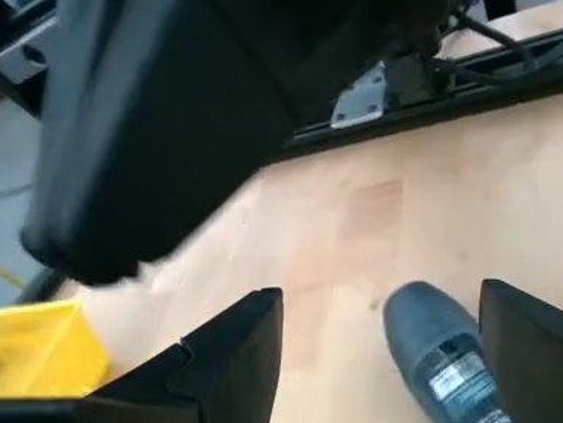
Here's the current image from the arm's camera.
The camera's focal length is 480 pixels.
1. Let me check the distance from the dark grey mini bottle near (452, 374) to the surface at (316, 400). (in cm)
9.4cm
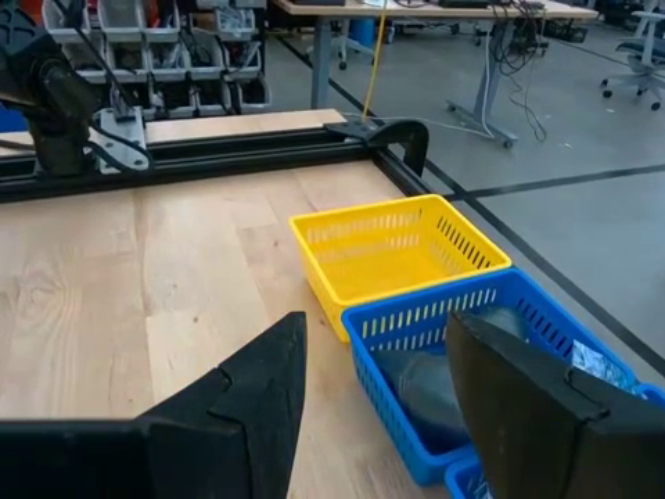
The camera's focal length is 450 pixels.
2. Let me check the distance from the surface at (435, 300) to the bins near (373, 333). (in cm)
5.2cm
